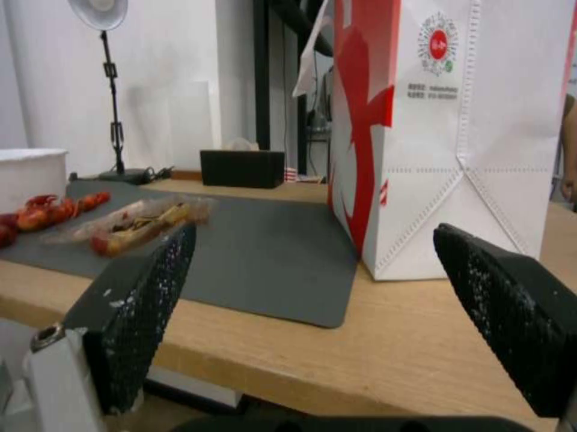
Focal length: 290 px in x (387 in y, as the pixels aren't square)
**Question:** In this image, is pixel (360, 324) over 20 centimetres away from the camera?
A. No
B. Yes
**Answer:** B. Yes

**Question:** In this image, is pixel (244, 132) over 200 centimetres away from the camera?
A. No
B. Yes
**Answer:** A. No

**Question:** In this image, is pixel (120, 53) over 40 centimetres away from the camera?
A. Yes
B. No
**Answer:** A. Yes

